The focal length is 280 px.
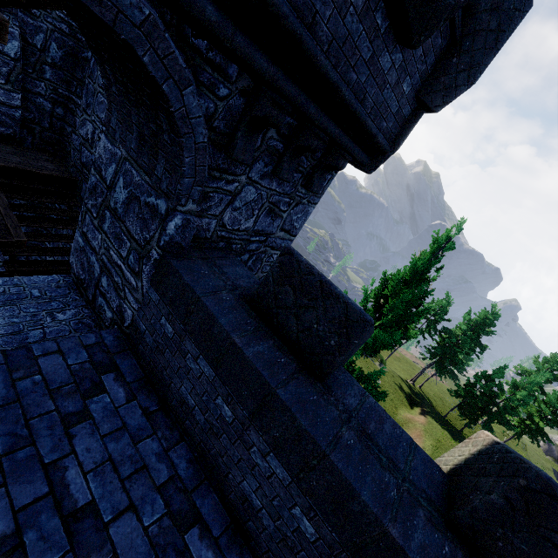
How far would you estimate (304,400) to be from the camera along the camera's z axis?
112 inches

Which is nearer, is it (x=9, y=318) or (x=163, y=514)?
(x=163, y=514)

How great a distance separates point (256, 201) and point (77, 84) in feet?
25.5

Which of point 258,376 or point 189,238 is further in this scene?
point 189,238

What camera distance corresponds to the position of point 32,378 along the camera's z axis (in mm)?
3256

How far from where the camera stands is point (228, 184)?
151 inches

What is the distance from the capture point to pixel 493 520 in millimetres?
2354

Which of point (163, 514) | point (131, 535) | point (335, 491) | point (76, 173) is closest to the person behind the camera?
point (335, 491)

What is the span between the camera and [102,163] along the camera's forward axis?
4.31m

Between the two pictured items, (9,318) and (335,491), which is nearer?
(335,491)

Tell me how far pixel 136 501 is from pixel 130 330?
2.20 m

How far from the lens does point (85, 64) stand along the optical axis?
770 cm

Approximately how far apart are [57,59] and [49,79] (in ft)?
1.89

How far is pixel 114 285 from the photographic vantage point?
14.3 feet

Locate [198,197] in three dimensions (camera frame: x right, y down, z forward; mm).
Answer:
(-1024, -1035, 3543)

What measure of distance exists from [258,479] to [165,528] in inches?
40.6

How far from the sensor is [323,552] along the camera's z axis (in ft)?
8.46

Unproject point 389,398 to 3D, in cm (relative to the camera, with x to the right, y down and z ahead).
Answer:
(1193, 1296, 3017)

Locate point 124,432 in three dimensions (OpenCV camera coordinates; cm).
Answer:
(-184, 182, 332)

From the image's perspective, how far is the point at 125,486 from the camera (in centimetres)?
294

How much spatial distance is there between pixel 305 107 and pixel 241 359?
298cm

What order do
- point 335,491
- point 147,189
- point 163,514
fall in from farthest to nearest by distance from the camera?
point 147,189
point 163,514
point 335,491

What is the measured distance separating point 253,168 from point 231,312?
6.78 feet
